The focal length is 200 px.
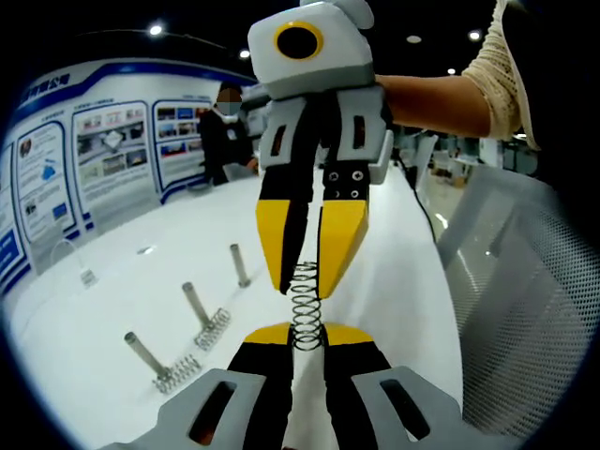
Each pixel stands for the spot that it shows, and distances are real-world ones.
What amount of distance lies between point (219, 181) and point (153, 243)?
1.003 meters

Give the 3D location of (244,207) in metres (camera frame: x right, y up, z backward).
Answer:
(-0.189, 0.072, -0.613)

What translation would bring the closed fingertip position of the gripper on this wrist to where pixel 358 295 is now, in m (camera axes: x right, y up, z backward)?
(0.059, -0.016, -0.096)

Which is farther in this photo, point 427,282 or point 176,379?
point 427,282

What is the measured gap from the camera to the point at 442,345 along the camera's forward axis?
125mm

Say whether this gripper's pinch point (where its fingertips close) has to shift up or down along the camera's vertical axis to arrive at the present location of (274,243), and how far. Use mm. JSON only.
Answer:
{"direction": "up", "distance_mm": 52}

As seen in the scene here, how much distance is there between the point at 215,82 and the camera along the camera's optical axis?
203.2 cm

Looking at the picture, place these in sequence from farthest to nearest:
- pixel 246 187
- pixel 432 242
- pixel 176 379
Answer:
pixel 246 187, pixel 432 242, pixel 176 379

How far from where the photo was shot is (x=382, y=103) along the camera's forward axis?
0.096 metres

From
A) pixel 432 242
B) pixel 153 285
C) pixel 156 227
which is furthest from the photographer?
pixel 156 227

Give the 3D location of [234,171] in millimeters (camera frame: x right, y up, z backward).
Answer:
(-517, 447, -1393)

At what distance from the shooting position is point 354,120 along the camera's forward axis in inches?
3.88

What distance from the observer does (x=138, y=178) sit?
1465mm

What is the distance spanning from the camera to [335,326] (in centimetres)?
9.7

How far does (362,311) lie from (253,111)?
307.1 cm

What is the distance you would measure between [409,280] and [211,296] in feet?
0.828

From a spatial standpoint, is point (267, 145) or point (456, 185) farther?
point (456, 185)

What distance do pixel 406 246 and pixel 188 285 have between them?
0.313 m

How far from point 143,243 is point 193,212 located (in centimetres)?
25.6

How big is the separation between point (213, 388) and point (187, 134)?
262.4 cm

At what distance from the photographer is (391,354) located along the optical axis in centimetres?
13.3

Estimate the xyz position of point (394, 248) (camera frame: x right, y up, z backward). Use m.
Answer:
(0.147, -0.030, -0.297)

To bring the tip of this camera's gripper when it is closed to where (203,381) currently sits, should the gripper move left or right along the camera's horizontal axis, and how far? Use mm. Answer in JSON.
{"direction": "left", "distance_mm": 38}

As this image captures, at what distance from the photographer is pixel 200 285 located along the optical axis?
248 mm

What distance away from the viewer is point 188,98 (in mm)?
1769

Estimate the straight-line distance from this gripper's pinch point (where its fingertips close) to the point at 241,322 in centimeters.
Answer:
10.7

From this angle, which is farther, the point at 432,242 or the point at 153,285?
the point at 432,242
